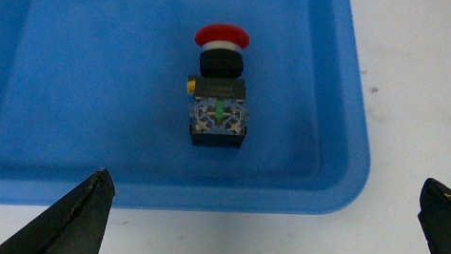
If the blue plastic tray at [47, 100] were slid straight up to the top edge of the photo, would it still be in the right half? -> No.
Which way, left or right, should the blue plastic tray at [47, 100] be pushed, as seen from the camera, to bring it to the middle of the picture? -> Right.
